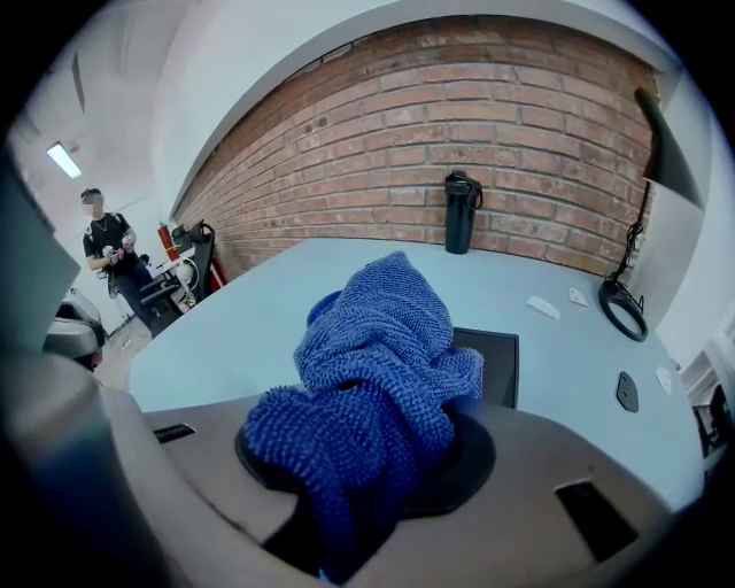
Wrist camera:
straight-line distance the surface at (208, 245) to the surface at (215, 265) - 91.6 centimeters
depth of the surface at (215, 265) - 165.5 centimeters
closest between the surface at (366, 262) and the surface at (236, 389) - The surface at (236, 389)
